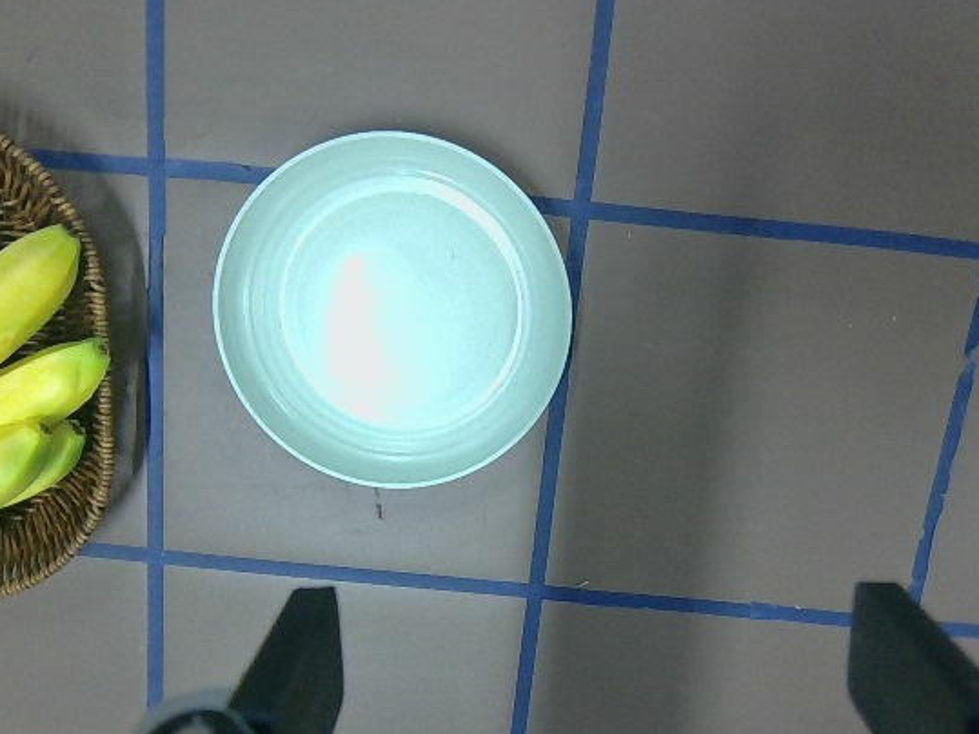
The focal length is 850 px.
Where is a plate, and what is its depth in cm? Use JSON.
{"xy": [391, 306], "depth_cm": 47.9}
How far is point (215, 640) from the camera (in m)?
0.537
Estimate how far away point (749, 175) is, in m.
0.469
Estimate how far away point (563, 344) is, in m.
0.470
